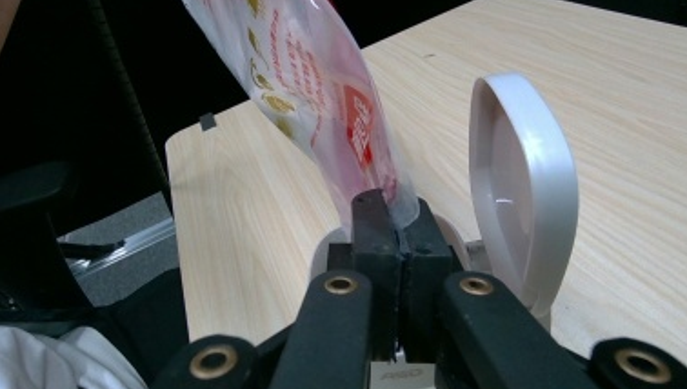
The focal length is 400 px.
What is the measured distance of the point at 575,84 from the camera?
409 mm

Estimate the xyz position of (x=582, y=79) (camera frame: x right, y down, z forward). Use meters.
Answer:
(0.254, -0.123, 0.413)

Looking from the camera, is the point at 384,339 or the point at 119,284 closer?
the point at 384,339

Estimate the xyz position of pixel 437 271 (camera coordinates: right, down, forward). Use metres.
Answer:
(0.019, 0.016, 0.079)

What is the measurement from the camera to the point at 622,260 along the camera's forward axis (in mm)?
258

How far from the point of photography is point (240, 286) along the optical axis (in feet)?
1.091

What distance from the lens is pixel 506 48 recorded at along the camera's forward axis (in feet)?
1.644

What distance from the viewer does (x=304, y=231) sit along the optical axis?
1.179 ft

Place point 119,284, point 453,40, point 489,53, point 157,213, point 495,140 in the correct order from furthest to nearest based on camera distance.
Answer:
1. point 157,213
2. point 119,284
3. point 453,40
4. point 489,53
5. point 495,140

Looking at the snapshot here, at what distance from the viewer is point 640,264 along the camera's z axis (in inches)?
9.99

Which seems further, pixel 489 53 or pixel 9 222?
pixel 489 53

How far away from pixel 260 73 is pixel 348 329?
0.431ft

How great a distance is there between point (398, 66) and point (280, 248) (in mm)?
320

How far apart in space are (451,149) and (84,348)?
1.315 feet

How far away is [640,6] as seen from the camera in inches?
50.49

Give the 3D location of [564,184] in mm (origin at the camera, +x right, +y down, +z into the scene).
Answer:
(57, -3, 100)

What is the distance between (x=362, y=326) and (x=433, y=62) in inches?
20.23

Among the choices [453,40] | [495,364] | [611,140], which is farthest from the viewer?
[453,40]

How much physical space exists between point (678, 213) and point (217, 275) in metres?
0.361

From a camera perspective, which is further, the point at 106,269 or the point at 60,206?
the point at 106,269

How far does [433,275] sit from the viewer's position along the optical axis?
80 mm

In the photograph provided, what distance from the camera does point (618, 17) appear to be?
48.4cm

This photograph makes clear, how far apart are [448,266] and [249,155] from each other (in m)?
0.424
